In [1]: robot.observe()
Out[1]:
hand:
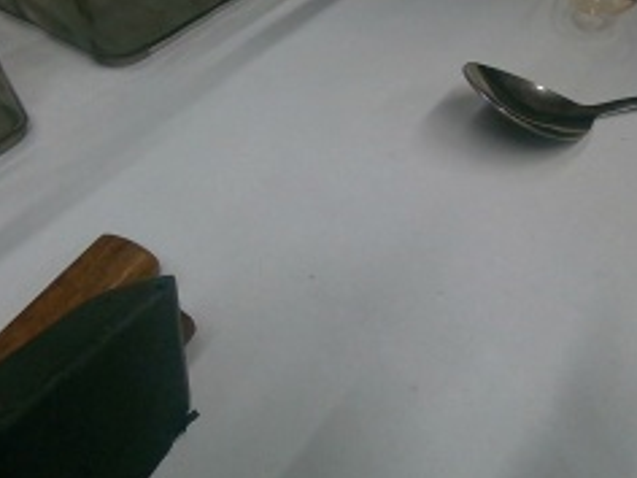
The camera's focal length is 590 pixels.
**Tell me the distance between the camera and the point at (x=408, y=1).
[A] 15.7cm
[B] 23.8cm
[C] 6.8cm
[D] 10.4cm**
B

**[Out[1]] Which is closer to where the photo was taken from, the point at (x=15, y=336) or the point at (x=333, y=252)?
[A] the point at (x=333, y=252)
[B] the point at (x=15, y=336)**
B

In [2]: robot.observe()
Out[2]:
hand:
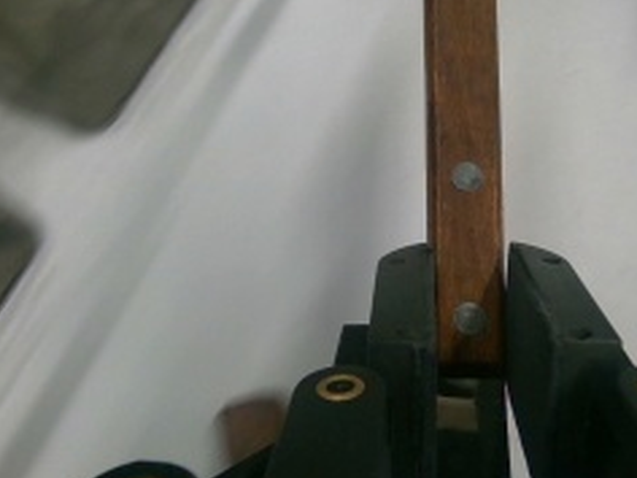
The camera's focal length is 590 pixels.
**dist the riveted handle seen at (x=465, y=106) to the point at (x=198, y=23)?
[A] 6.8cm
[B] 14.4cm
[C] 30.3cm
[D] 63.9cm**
B

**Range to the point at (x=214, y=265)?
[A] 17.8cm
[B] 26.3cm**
A

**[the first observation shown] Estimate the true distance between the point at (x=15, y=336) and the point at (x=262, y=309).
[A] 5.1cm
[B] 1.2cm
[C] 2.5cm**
A

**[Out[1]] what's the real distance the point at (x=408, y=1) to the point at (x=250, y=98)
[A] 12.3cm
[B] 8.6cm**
B

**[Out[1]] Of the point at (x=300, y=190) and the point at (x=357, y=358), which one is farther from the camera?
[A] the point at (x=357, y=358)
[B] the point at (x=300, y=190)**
B

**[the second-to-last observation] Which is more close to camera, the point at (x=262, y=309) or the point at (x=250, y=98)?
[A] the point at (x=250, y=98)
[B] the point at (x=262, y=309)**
B

